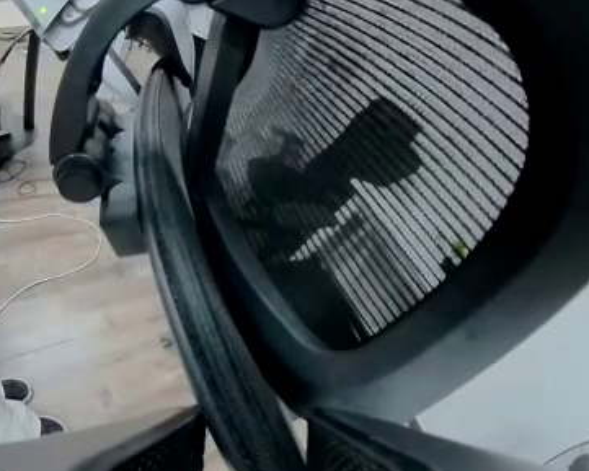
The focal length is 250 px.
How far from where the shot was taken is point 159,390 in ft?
2.273

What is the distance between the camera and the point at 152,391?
67.4 cm

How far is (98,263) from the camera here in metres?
0.858

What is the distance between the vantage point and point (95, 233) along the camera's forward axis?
0.931m

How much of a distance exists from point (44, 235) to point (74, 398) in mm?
722

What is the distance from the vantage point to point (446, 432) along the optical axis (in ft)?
3.877

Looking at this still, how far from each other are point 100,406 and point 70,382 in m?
0.135

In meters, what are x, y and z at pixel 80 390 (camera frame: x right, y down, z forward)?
(-0.707, 0.492, 0.522)

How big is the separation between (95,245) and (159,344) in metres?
0.552

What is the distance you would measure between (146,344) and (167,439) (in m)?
0.952

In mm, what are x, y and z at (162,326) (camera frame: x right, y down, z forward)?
(-542, 365, 865)

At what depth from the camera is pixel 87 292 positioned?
2.459 feet

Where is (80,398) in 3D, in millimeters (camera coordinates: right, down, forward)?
(-699, 513, 505)

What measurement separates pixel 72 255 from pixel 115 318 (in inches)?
14.05

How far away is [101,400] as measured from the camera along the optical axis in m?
0.547

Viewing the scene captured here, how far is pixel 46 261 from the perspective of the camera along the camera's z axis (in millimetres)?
706

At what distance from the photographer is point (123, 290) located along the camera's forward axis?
85.4 centimetres

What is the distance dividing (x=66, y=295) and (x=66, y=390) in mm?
368
